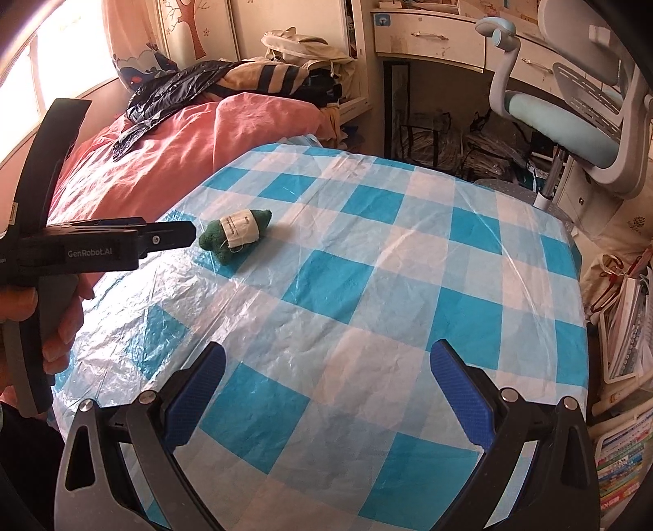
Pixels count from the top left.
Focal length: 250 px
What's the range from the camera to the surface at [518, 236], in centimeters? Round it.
20 cm or so.
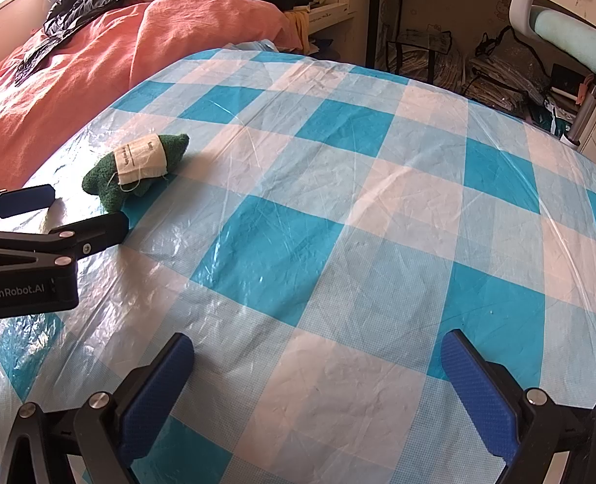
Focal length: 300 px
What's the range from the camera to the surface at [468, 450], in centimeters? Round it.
8 cm or so.
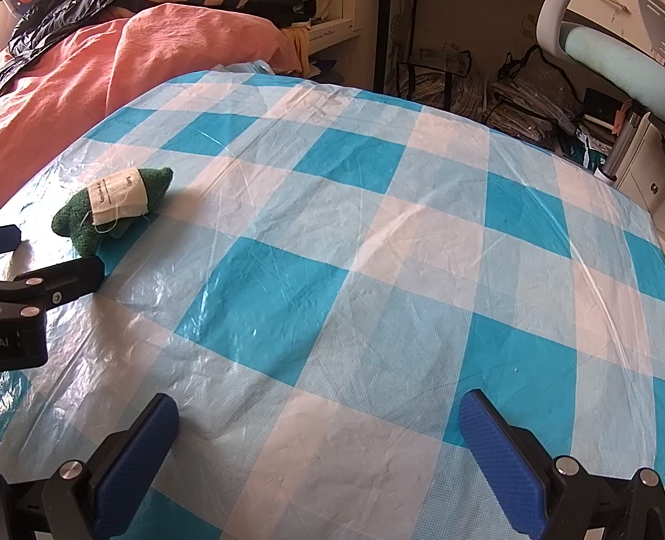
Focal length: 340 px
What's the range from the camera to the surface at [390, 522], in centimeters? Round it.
8 cm or so.
